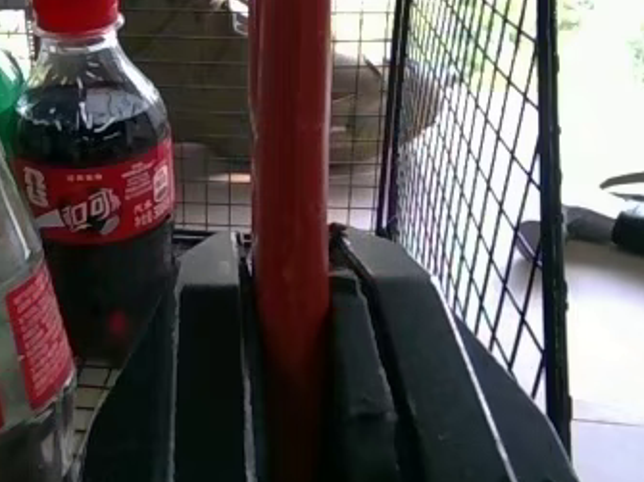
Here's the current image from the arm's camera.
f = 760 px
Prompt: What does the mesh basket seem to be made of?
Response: Black-coated metal wire

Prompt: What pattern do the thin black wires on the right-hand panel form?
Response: They cross each other to form a grid of small openings.

Prompt: How far back from the lens is the point at (97, 173)? (in mm)
Response: approximately 267 millimeters

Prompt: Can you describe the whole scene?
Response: Drink bottles stand on the left inside a black mesh basket, and dark gripper fingers reach in from the bottom around an upright red bar. Beyond the mesh is a pale floor with some dark objects on it, and the background is brightly lit.

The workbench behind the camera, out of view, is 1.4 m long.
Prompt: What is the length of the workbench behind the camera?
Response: 1.4 m

Prompt: Tell me the distance between the camera and pixel (348, 267). (in mm)
Response: approximately 80 millimeters

